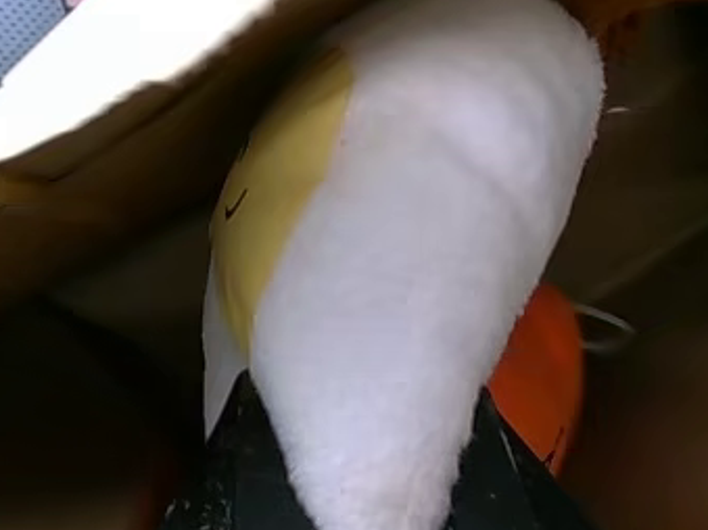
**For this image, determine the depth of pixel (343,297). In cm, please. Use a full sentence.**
The distance from the camera to pixel (343,297) is 6.4 centimetres.

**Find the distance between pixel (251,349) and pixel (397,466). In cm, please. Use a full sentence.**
Pixel (251,349) and pixel (397,466) sit about 1.6 centimetres from each other.

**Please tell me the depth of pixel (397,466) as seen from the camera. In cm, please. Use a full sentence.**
The z-distance from the camera to pixel (397,466) is 6.2 centimetres.

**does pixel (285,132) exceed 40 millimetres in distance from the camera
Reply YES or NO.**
YES

